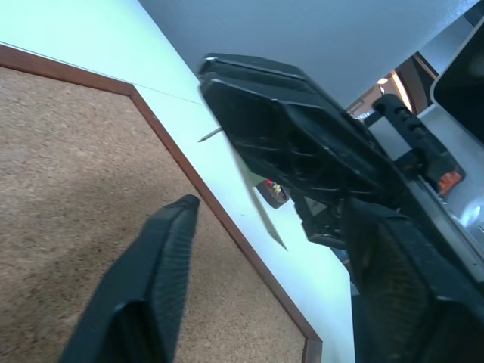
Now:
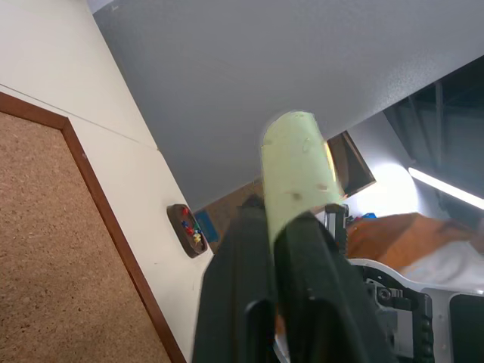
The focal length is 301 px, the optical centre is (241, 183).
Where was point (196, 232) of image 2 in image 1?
[275, 183]
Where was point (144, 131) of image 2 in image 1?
hidden
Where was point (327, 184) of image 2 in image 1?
moved
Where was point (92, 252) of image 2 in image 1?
hidden
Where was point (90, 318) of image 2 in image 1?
[195, 263]
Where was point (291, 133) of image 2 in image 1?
moved
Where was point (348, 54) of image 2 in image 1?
out of view
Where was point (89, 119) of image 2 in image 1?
[152, 87]
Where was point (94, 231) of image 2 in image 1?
[180, 185]
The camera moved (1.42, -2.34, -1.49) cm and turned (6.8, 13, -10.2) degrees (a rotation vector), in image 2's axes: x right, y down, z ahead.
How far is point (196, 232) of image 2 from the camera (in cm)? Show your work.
Match in image 1: (275, 183)
Lens distortion: small
With the camera's turn undone = (275, 183) rotated by (-6.8, -13, 10.2) degrees = (203, 219)
Shift in y = 219 - 232 = -13 px
Pixels from centre = 219 - 183 = 36 px
Depth = (focal length * move down - pixels from centre * move ahead) / shift = (301 * (-2.34) - 36 * (-1.49)) / (-13) = (-704.34 - (-53.64)) / (-13) = -650.7 / (-13) = 50.1 cm
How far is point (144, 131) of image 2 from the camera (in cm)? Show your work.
Match in image 1: hidden, so can't triangulate
Depth ≈ 61.2 cm
